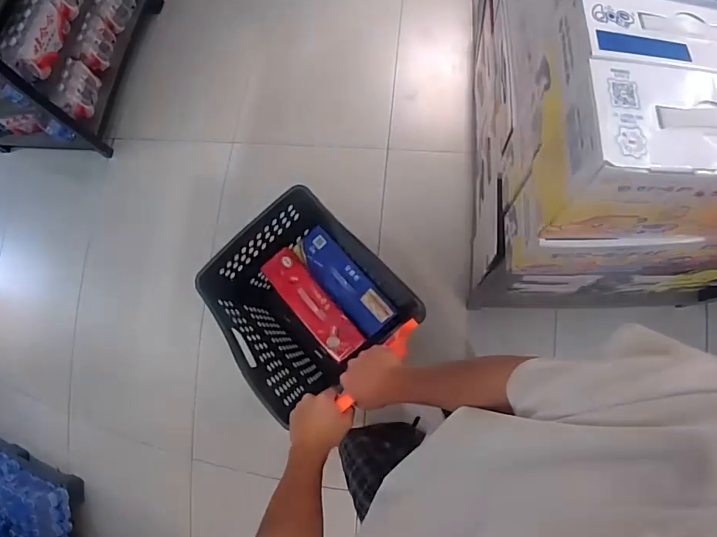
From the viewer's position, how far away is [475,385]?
0.544m

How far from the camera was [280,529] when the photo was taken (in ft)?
1.623

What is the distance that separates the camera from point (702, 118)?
291 mm

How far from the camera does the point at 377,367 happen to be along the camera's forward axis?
673 mm

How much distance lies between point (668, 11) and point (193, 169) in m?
1.686

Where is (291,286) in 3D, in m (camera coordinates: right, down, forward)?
(-0.178, 0.050, 1.272)

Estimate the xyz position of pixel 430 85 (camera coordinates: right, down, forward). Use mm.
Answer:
(274, -692, 1718)

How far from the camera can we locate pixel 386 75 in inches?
68.13

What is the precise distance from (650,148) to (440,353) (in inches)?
46.16

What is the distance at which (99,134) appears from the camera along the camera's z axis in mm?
1767

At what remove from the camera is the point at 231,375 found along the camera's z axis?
1.660m

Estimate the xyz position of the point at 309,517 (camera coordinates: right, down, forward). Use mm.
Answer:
(-65, 312, 532)

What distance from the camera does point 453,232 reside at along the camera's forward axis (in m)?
1.594

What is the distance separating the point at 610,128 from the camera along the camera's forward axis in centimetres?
29.5

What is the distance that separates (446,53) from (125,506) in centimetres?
215.8
